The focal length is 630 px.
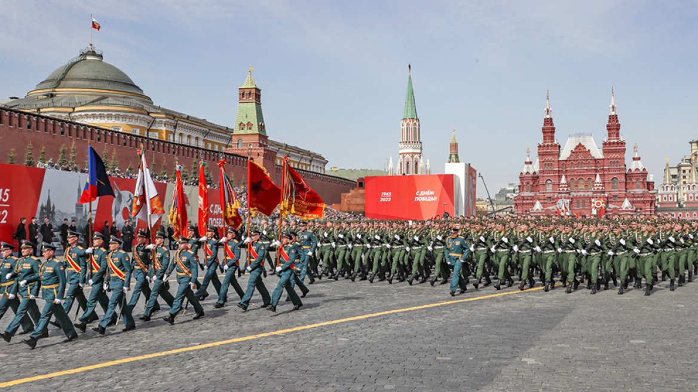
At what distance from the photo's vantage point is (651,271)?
14.2 m

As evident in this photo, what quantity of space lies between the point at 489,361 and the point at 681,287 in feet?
32.8

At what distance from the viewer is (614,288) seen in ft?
49.1

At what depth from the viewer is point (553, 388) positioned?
654 centimetres

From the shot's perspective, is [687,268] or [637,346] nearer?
[637,346]

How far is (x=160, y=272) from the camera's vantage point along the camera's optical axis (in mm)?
10656

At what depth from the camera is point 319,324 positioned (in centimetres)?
1031

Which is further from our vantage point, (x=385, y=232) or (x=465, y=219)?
(x=465, y=219)

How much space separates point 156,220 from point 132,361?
6.75 m

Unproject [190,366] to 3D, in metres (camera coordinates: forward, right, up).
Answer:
(7.54, -1.89, -2.02)

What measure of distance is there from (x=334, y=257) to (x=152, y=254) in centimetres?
694

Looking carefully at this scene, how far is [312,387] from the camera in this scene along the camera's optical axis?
6605 mm

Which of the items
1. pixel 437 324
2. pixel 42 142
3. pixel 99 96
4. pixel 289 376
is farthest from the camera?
pixel 99 96

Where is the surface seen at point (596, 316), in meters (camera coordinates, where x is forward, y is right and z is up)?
(10.93, 4.26, -2.07)

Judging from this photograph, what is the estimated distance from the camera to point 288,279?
11617 millimetres

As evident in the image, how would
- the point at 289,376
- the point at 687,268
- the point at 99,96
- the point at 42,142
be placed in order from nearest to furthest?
1. the point at 289,376
2. the point at 687,268
3. the point at 42,142
4. the point at 99,96

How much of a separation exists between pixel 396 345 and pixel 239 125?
52.8 m

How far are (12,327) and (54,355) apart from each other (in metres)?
1.09

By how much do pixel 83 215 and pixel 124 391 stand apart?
19463 millimetres

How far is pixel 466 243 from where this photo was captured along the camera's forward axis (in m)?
14.4

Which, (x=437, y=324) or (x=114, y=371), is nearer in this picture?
(x=114, y=371)

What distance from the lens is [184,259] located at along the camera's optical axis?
10.8 meters

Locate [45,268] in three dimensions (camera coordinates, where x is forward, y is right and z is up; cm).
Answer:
(909, -435, -104)
